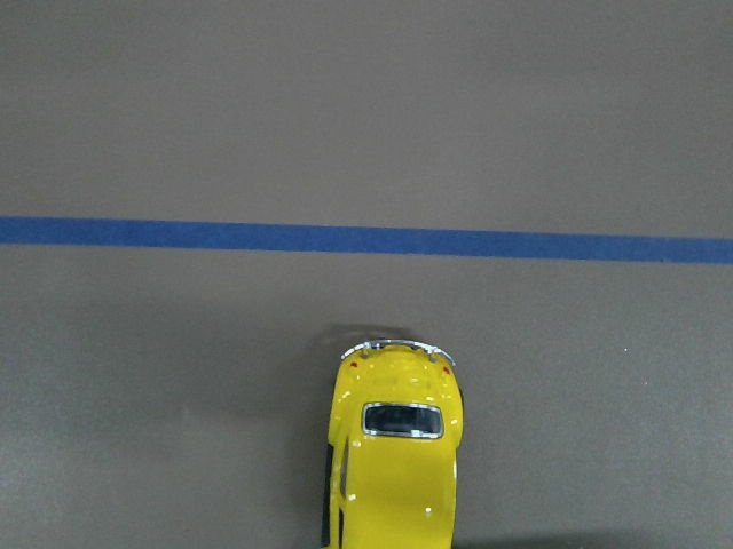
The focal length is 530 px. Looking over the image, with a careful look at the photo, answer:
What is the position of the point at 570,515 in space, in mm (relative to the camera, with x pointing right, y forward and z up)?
(79, 205, -95)

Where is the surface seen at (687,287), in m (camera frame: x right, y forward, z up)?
(0.126, 0.208, -0.006)

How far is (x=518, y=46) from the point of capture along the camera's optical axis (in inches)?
8.09

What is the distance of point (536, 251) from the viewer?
0.673ft

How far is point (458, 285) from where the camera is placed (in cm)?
20.4

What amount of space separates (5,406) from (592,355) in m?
0.224

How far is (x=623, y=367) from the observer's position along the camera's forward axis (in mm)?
207

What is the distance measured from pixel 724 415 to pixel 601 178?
106mm

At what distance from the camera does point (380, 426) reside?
169 millimetres

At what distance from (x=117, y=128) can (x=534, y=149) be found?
0.159 meters

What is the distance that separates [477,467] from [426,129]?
0.132 metres

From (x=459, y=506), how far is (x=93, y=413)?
0.144 metres

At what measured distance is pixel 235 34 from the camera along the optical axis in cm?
20.1

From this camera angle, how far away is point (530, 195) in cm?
20.5

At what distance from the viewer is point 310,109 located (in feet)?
0.663

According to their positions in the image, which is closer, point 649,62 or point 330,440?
point 330,440

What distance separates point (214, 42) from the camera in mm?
201

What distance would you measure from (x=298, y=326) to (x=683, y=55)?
0.185m

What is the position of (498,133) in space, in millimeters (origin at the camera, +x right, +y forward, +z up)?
(51, 205, 54)
